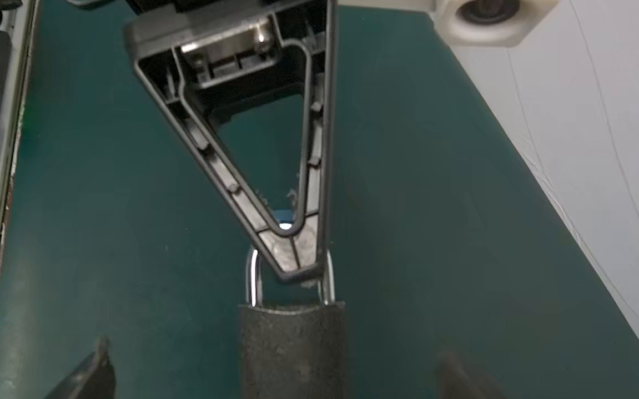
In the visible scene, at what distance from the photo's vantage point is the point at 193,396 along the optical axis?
30.9cm

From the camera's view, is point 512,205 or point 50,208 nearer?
point 50,208

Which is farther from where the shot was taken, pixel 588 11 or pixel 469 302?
pixel 588 11

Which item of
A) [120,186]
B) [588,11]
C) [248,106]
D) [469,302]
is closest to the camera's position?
[248,106]

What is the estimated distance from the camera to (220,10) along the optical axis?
0.342ft

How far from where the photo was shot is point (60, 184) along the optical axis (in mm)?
335

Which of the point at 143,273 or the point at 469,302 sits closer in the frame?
the point at 143,273

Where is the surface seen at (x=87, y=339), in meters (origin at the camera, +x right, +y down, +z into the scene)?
(-0.187, 0.105, 0.294)

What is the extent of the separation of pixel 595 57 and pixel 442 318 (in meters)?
0.428

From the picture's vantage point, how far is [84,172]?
13.80 inches

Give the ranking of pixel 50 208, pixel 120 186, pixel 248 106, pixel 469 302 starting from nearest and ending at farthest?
pixel 248 106
pixel 50 208
pixel 120 186
pixel 469 302

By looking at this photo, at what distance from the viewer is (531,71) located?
2.149 feet

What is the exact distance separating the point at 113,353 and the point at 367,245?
27.8 cm

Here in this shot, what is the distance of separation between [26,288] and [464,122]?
0.636 metres

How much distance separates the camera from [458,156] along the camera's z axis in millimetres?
602

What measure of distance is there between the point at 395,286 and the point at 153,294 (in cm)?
25.7

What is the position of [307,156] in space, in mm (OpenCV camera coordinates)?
(-4, -13, 114)

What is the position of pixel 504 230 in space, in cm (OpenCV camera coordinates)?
(25.0, 3.6, 56.1)

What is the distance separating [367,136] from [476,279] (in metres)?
0.216

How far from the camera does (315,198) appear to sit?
114mm

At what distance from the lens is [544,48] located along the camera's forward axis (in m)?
0.631

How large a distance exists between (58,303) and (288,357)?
0.280m

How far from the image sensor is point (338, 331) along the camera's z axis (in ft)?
0.372
